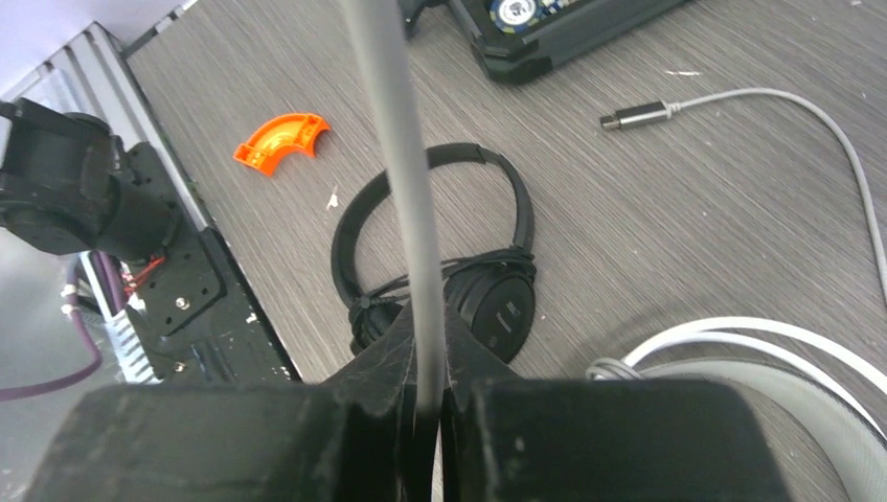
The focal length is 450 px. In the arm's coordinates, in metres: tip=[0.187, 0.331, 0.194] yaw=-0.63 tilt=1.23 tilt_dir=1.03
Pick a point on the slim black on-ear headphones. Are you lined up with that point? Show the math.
Slim black on-ear headphones: at (487, 292)
Where the gripper would land if lowered vertically: (494, 367)
Gap right in the image ~ 0.005 m
Gap up in the image ~ 0.037 m
Image right, in the arm's axes = (cos(yaw), sin(yaw)) = (cos(-0.63), sin(-0.63)) = (0.808, -0.589)
Image up, in the arm's axes = (-sin(yaw), cos(yaw)) = (0.589, 0.808)
Move = gap right * image right + gap up * image up = 0.005 * (0.808, -0.589) + 0.037 * (0.589, 0.808) = (0.026, 0.027) m
Target = tip + move = (0.187, 0.331) + (0.026, 0.027) = (0.213, 0.358) m
Length of the move = sqrt(0.026**2 + 0.027**2) = 0.037 m
Lined up (within 0.02 m)? 0.037 >= 0.02, so no
